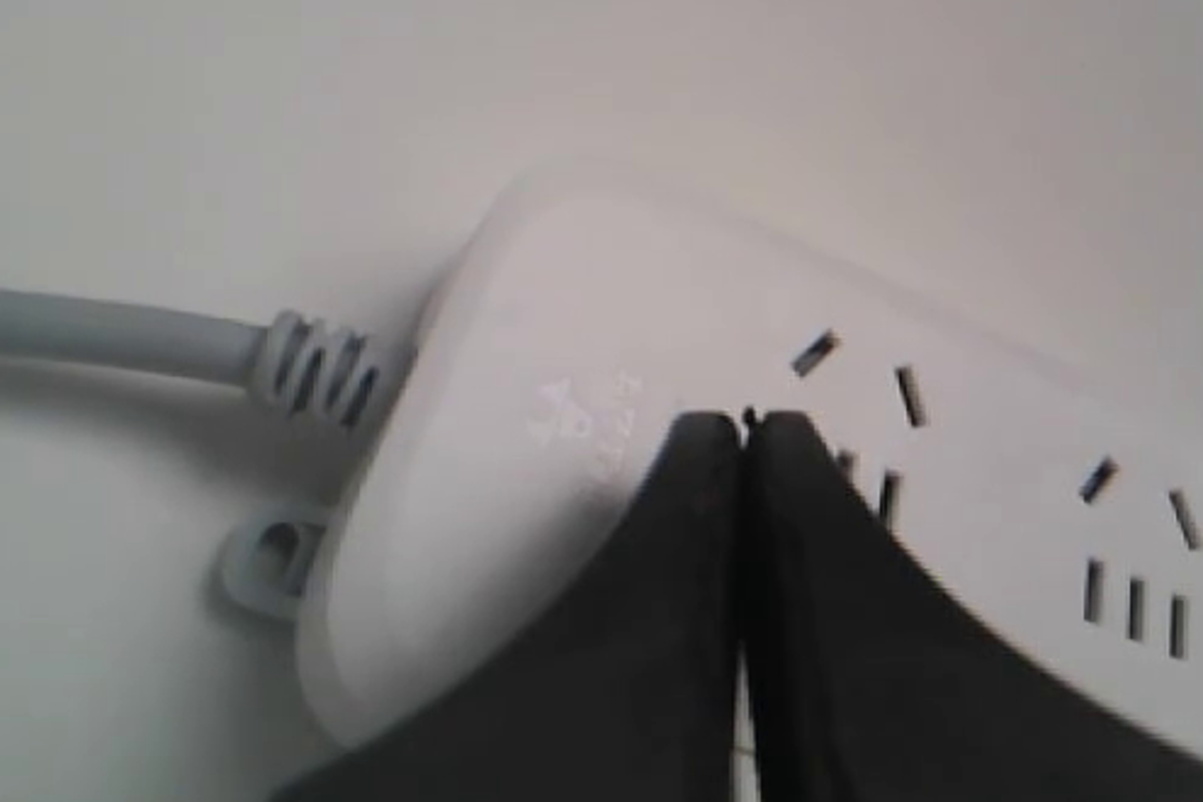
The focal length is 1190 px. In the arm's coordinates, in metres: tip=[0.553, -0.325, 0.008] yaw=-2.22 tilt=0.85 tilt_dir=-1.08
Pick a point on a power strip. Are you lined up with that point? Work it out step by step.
Power strip: at (514, 365)
Where the gripper would land if it went straight down: (597, 592)
Offset right in the image ≈ -0.020 m
Offset up in the image ≈ 0.021 m
Image right, in the arm's axes = (cos(yaw), sin(yaw)) = (cos(-2.22), sin(-2.22)) = (-0.605, -0.797)
Image up, in the arm's axes = (-sin(yaw), cos(yaw)) = (0.797, -0.605)
Move = offset right × image right + offset up × image up = -0.020 × (-0.605, -0.797) + 0.021 × (0.797, -0.605) = (0.029, 0.003) m
Target = tip + move = (0.553, -0.325) + (0.029, 0.003) = (0.582, -0.322) m
Length of the move = √(0.029² + 0.003²) = 0.029 m
Lined up (within 0.02 m)? 0.029 ≥ 0.02, so no
